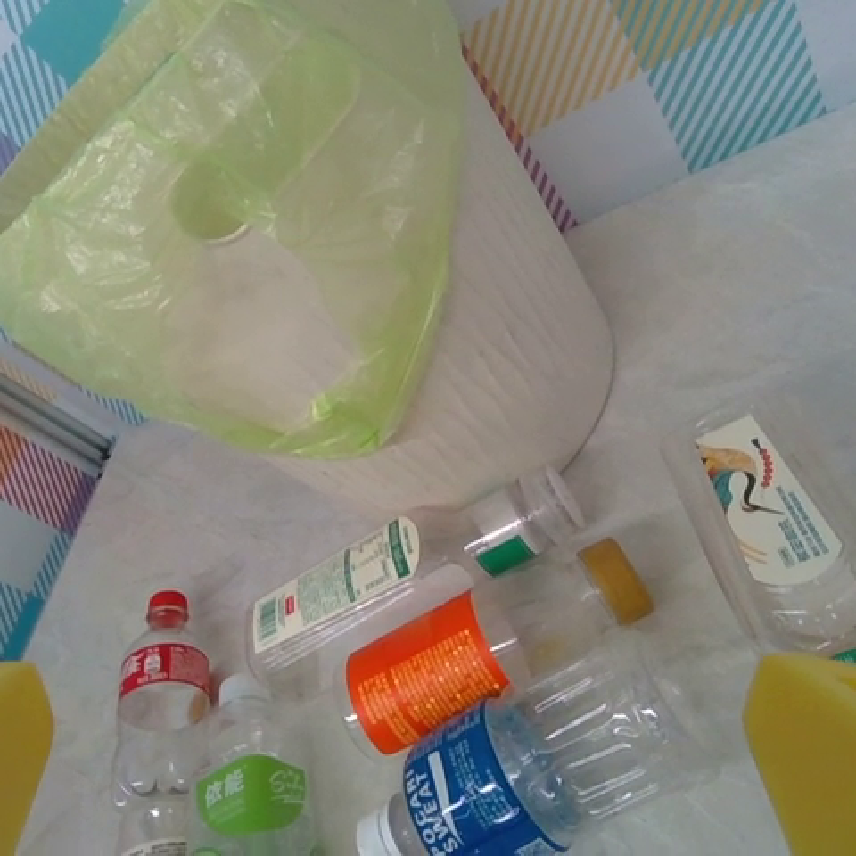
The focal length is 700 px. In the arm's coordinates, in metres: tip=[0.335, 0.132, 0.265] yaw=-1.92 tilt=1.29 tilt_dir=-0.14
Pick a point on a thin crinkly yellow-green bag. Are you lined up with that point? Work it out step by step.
Thin crinkly yellow-green bag: pixel (266, 232)
Going straight down, the gripper lands: below the image
Offset right in the image ≈ -0.063 m
Offset up in the image ≈ 0.194 m
Image right, in the arm's axes = (cos(yaw), sin(yaw)) = (cos(-1.92), sin(-1.92)) = (-0.342, -0.940)
Image up, in the arm's axes = (-sin(yaw), cos(yaw)) = (0.940, -0.342)
Move = offset right · image right + offset up · image up = -0.063 · (-0.342, -0.940) + 0.194 · (0.940, -0.342) = (0.204, -0.007) m
Target = tip + move = (0.335, 0.132) + (0.204, -0.007) = (0.539, 0.125) m
Length of the move = √(0.204² + (-0.007)²) = 0.204 m
Lined up (within 0.02 m)? 0.204 ≥ 0.02, so no
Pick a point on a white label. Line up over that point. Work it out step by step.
White label: pixel (776, 525)
Going straight down, the gripper lands: below the image
Offset right in the image ≈ 0.044 m
Offset up in the image ≈ 0.120 m
Image right, in the arm's axes = (cos(yaw), sin(yaw)) = (cos(-1.92), sin(-1.92)) = (-0.342, -0.940)
Image up, in the arm's axes = (-sin(yaw), cos(yaw)) = (0.940, -0.342)
Move = offset right · image right + offset up · image up = 0.044 · (-0.342, -0.940) + 0.120 · (0.940, -0.342) = (0.098, -0.082) m
Target = tip + move = (0.335, 0.132) + (0.098, -0.082) = (0.433, 0.050) m
Length of the move = √(0.098² + (-0.082)²) = 0.128 m
Lined up before moving (within 0.02 m)? 0.128 ≥ 0.02, so no
